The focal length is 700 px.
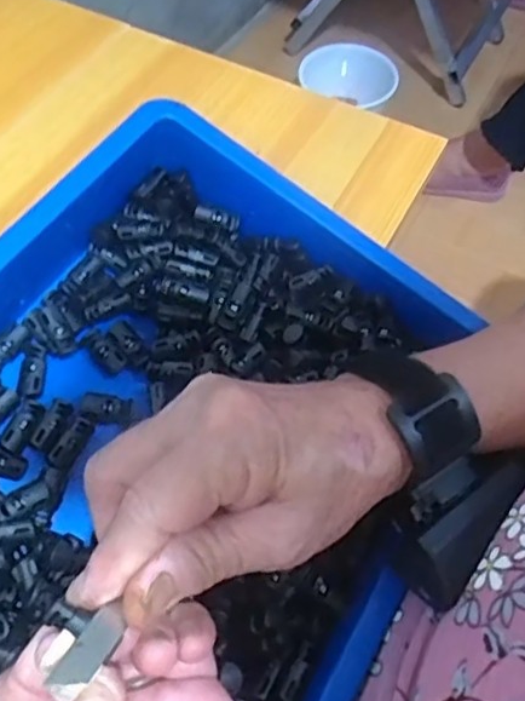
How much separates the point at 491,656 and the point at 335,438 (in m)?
0.092

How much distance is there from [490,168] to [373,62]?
290 millimetres

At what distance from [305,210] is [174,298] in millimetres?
89

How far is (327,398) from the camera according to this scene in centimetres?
28.8

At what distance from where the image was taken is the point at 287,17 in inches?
56.57

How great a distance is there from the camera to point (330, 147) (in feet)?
1.866

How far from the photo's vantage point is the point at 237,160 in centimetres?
38.3

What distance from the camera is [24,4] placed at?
2.013ft

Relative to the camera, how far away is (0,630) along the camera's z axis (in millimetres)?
306

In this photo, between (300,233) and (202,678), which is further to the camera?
(300,233)

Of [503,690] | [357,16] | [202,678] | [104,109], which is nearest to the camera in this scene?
[503,690]

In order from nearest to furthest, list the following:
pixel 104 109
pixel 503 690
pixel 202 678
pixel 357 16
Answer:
1. pixel 503 690
2. pixel 202 678
3. pixel 104 109
4. pixel 357 16

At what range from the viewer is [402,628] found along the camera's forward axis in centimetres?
31.4

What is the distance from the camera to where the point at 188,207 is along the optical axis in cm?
41.1

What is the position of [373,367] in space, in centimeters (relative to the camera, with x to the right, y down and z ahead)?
(5.0, 0.7, 31.4)

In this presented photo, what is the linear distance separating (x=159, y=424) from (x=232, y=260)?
0.504ft

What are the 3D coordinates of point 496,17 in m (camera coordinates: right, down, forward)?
(0.483, -0.686, 1.368)

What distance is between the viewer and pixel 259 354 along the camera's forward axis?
0.372m

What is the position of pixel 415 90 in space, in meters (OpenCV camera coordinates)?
(0.308, -0.524, 1.352)

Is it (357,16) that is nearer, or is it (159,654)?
(159,654)

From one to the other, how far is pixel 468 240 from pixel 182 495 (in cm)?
97.0

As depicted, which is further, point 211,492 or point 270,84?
point 270,84

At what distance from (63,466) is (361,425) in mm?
157
